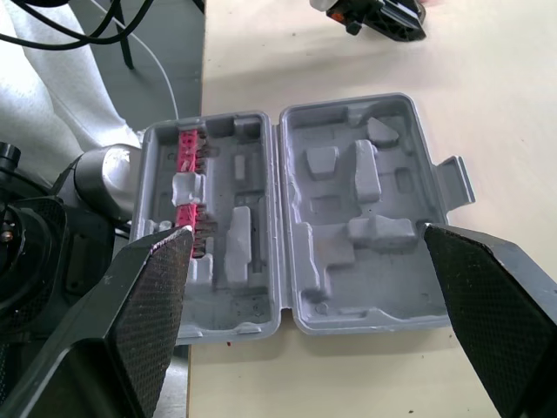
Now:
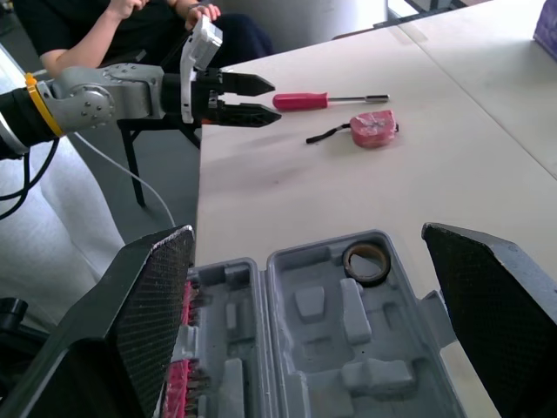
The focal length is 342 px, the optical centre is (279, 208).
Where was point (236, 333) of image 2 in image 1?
[244, 184]
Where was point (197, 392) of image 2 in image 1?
[205, 234]
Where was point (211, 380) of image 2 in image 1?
[218, 225]
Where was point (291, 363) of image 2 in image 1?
[298, 215]
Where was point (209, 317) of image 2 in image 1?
[216, 167]
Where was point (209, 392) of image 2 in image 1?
[216, 235]
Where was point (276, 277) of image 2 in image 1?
[288, 133]
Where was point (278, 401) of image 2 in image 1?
[284, 246]
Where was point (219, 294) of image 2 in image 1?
[227, 146]
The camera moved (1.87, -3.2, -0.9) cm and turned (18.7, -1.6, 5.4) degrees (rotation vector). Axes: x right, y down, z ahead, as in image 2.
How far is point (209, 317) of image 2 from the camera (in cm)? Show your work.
Match in image 1: (216, 167)
Lens distortion: small
With the camera's turn undone = (216, 167) rotated by (-18.7, 1.6, -5.4) degrees = (227, 285)
Parallax in y = 285 − 317 = -32 px
Pixels from centre = 285 − 208 = 77 px
Depth = (focal length × move down − pixels from centre × move ahead) / parallax = (342 × (-3.2) − 77 × (-0.9)) / (-32) = (-1094.4 − (-69.3)) / (-32) = -1025.1 / (-32) = 32.0 cm
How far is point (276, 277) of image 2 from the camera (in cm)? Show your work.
Match in image 1: (288, 133)
Lens distortion: small
With the camera's turn undone = (288, 133) rotated by (-18.7, 1.6, -5.4) degrees = (296, 245)
Parallax in y = 245 − 277 = -32 px
Pixels from centre = 245 − 208 = 37 px
Depth = (focal length × move down − pixels from centre × move ahead) / parallax = (342 × (-3.2) − 37 × (-0.9)) / (-32) = (-1094.4 − (-33.3)) / (-32) = -1061.1 / (-32) = 33.2 cm
